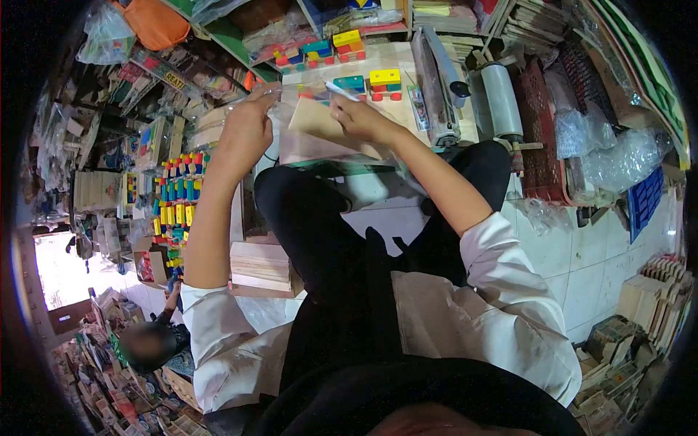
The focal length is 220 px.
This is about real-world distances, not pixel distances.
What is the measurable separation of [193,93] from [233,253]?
2.305 feet

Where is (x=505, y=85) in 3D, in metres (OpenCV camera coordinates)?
(0.533, -0.491, 0.572)

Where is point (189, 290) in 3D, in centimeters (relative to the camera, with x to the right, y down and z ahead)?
(-24.3, 10.0, 24.2)

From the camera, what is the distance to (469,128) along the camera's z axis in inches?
21.57

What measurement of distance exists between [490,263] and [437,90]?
471 millimetres

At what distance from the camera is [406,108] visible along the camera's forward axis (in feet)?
1.89

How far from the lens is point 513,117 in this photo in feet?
1.90

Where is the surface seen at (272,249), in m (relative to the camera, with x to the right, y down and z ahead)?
(-0.352, 0.118, 0.859)

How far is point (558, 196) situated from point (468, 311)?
0.71m

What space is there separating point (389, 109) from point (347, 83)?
0.473ft

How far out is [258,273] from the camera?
2.760ft

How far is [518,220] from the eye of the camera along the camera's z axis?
830mm

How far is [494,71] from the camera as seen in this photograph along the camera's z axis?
58.0cm

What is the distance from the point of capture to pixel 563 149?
0.47m

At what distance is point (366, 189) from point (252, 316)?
77.5cm

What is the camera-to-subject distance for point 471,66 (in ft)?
2.12

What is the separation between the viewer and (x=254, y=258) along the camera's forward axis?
0.87 metres

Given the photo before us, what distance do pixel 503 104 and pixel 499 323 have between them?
0.76 meters
